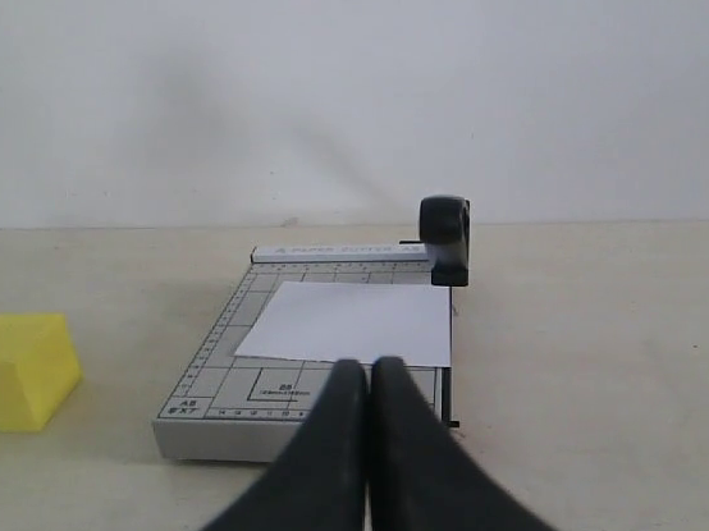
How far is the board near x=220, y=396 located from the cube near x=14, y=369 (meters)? 0.142m
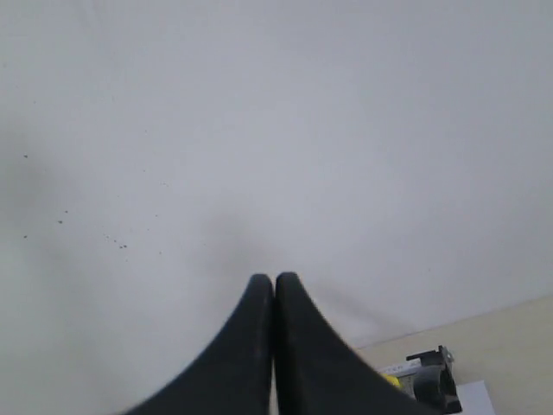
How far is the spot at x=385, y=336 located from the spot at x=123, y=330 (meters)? 0.496m
